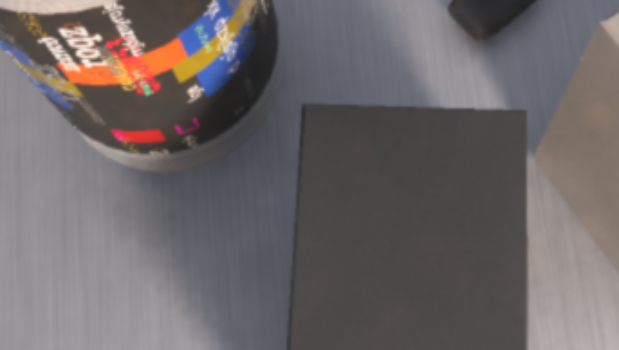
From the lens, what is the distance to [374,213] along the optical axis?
17.8 centimetres

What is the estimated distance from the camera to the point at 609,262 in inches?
9.42

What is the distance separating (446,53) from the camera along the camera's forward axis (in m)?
0.263

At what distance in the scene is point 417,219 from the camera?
17.7cm

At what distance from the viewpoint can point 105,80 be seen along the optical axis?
199 millimetres

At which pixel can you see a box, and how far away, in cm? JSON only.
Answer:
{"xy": [408, 311], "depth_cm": 17.1}

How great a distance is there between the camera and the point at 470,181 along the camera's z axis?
0.586 feet

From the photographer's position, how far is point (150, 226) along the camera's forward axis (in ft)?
0.830
